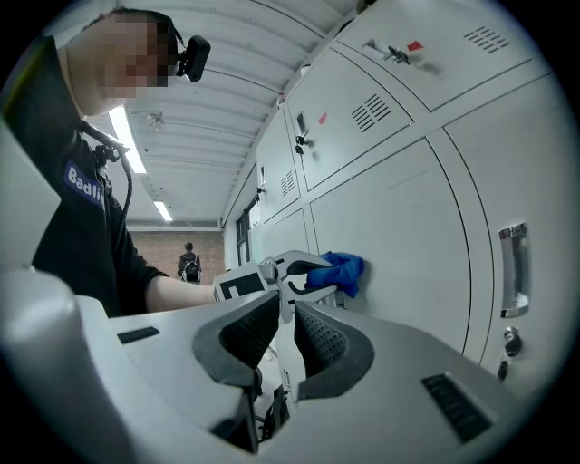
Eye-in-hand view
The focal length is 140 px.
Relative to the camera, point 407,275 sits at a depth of 15.6 cm.
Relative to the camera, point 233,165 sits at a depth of 222.3 cm.
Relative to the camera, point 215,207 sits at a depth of 360.2 cm.
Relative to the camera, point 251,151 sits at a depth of 192.7 cm.
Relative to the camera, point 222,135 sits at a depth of 158.1 cm.
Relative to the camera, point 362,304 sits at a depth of 21.4 cm.
